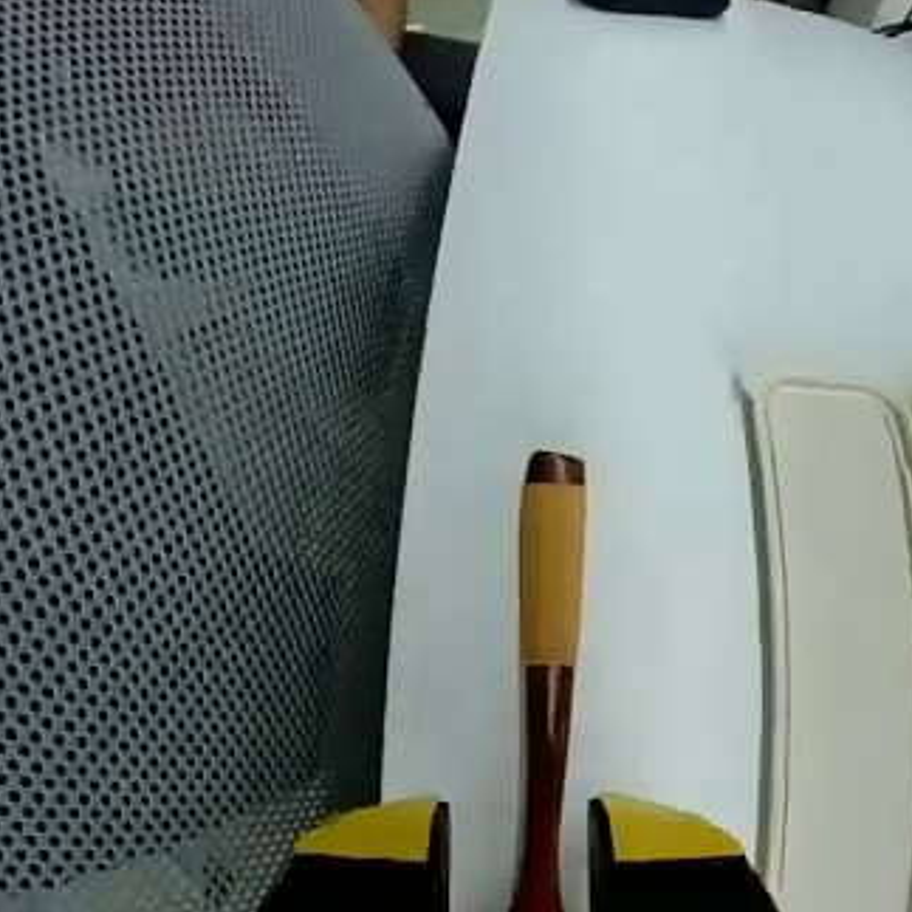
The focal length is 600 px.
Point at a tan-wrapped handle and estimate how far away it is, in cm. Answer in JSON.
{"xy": [552, 512], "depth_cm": 15.0}
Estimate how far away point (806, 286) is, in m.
0.179
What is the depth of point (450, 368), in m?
0.173
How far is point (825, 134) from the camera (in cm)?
21.1
